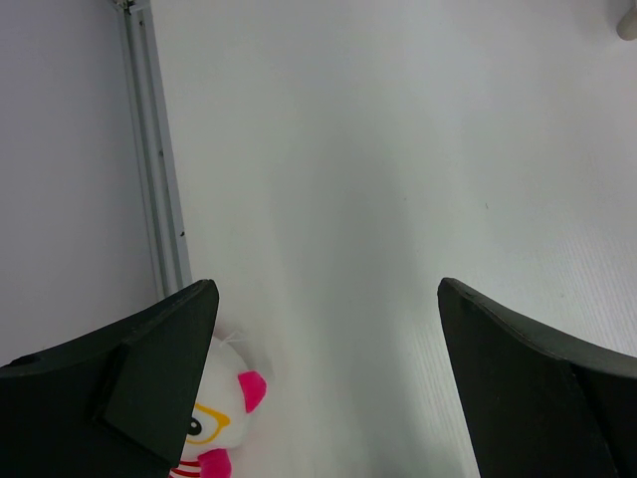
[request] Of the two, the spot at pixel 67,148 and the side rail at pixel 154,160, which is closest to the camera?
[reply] The spot at pixel 67,148 is closer to the camera.
